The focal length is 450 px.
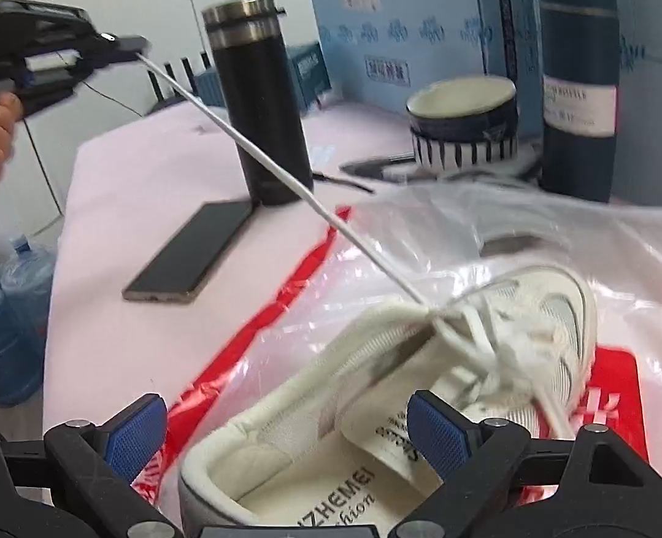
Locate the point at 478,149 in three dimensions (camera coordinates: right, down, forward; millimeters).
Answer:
(138, -110, 401)

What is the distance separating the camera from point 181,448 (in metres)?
0.210

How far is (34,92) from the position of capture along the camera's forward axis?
28.9cm

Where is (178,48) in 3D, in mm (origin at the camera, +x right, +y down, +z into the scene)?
(-689, -1049, 1896)

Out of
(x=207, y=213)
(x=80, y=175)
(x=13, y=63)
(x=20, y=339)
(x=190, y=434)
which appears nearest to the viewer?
(x=190, y=434)

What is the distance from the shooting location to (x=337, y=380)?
16.4 centimetres

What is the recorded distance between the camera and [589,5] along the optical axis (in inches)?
10.03

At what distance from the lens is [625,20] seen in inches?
11.48

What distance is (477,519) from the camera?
0.062m

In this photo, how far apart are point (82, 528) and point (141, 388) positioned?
23.9cm

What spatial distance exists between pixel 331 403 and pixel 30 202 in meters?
1.774

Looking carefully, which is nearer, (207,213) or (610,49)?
(610,49)

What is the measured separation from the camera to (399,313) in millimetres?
175

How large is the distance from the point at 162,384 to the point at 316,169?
1.104 feet

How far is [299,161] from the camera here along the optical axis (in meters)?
0.454

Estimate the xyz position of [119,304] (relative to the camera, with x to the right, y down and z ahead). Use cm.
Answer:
(-17.7, 2.9, 35.7)

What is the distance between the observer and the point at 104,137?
100.3cm

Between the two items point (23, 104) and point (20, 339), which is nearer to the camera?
point (23, 104)

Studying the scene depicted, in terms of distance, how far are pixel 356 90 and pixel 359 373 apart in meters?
0.723

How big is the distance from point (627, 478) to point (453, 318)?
11.2 cm

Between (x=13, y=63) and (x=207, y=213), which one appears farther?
(x=207, y=213)

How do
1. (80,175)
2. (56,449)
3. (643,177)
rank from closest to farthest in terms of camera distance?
(56,449), (643,177), (80,175)

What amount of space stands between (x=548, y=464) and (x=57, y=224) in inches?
74.80
